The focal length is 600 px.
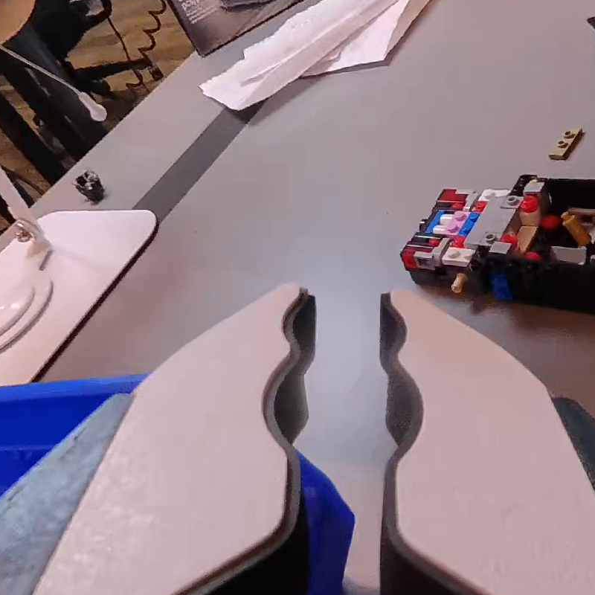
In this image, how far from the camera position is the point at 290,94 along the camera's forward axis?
51.2 centimetres

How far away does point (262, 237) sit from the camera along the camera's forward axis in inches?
15.07

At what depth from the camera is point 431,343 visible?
104mm

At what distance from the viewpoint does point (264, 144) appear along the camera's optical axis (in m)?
0.472

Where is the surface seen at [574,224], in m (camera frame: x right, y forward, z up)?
(0.118, 0.246, 0.030)

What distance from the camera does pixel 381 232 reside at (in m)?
0.335

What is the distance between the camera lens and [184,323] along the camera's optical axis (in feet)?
1.169

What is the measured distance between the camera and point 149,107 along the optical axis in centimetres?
63.5

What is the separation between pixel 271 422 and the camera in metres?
0.089

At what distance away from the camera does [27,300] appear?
0.436 m
